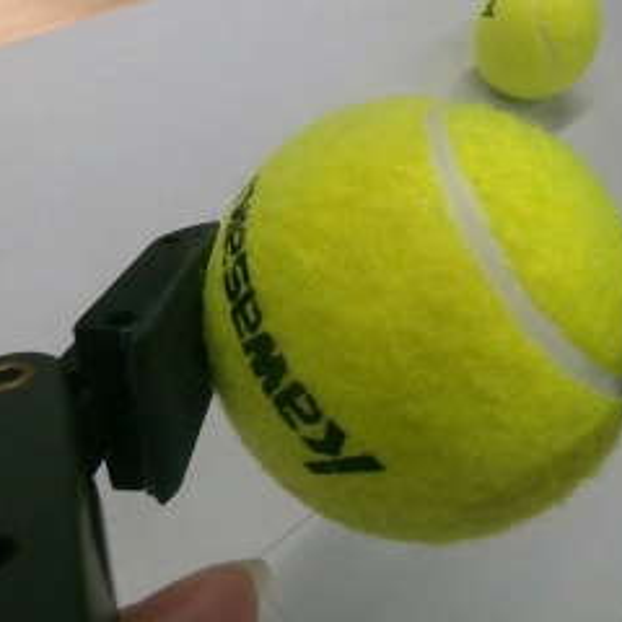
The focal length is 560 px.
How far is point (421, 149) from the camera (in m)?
0.075
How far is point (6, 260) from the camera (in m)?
0.230
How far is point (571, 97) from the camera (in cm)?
33.4
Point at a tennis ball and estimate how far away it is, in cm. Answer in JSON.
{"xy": [426, 286], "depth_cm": 6.9}
